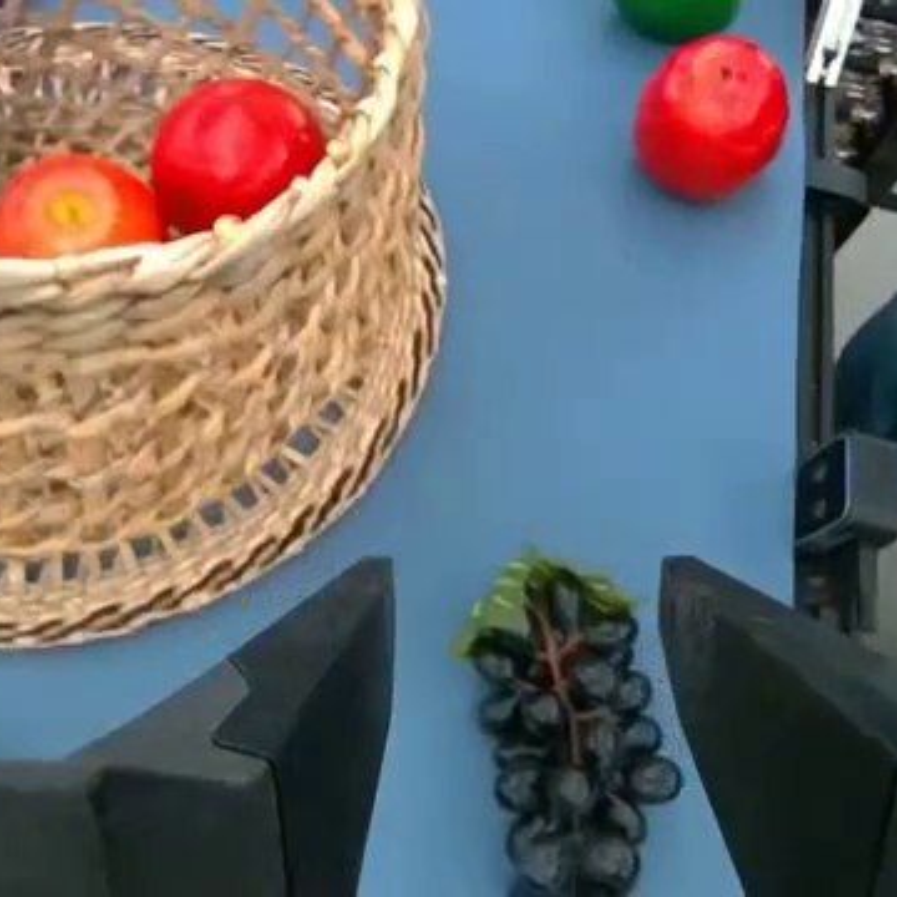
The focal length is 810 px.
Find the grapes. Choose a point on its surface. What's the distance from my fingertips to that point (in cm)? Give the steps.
Where the fingertips would meet: pixel (521, 597), depth ~ 11.0 cm
Grapes: pixel (564, 723), depth ~ 31.0 cm
Forward = object depth - fingertip depth = 31.0 - 11.0 = 20.0 cm
Right of the fingertips ~ 3.5 cm
Down from the fingertips ~ 8.4 cm
Straight-line distance = sqrt(forward**2 + right**2 + down**2) = sqrt(20.0**2 + 3.5**2 + 8.4**2) = 22.0 cm
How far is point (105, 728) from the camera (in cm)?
33.3
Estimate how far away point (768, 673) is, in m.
0.074
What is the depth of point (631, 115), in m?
0.498
